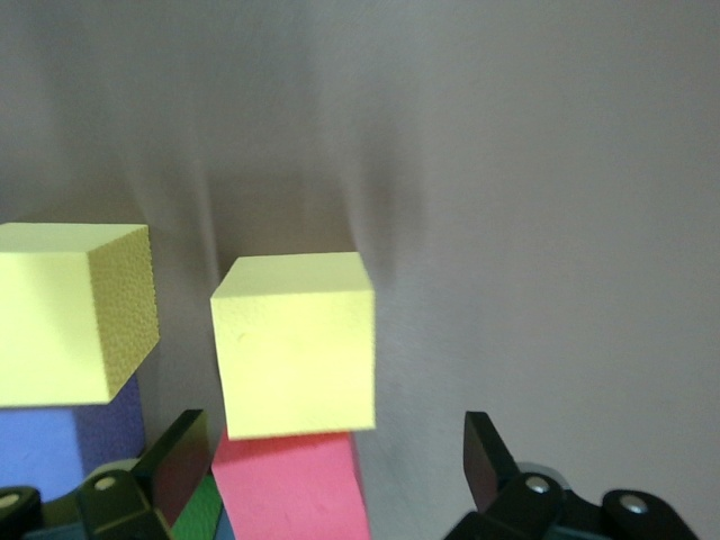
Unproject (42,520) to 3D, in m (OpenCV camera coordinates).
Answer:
(-0.073, 0.056, 0.098)

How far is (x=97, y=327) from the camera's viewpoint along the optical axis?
0.158m

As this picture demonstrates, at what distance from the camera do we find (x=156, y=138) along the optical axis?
19.7cm

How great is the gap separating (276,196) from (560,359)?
0.602 ft

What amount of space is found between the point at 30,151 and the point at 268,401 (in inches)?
6.13

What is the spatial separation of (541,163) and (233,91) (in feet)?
0.499

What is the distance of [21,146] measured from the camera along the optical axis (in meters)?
0.192

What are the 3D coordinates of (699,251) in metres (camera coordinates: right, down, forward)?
(0.188, -0.013, 0.242)

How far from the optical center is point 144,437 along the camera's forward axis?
0.236 metres

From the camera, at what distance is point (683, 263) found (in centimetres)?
24.3

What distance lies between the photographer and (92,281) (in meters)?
0.155

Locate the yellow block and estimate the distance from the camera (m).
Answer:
[295, 343], 0.155 m

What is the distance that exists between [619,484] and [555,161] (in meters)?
0.216

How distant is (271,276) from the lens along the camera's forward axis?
175 mm

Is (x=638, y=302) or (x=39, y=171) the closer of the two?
(x=39, y=171)

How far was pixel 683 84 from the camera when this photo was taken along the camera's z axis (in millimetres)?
215

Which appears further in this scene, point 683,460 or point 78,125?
point 683,460
